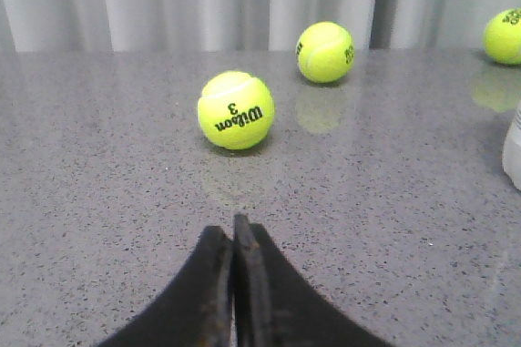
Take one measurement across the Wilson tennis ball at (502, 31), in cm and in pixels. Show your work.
Physical span ≈ 6.1 cm
Opposite edges: (502, 12), (502, 63)
Span in pixels = 63 - 12 = 51 px
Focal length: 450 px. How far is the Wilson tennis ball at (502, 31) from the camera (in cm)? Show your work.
Distance = focal length × physical span / span in pixels = 450 × 6.1 / 51 = 53.8 cm
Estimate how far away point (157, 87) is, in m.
0.53
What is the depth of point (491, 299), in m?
0.25
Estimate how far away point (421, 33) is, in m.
0.64
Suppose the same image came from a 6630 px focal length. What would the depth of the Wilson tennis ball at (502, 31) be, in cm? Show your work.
Distance = focal length × physical span / span in pixels = 6630 × 6.1 / 51 = 793.0 cm
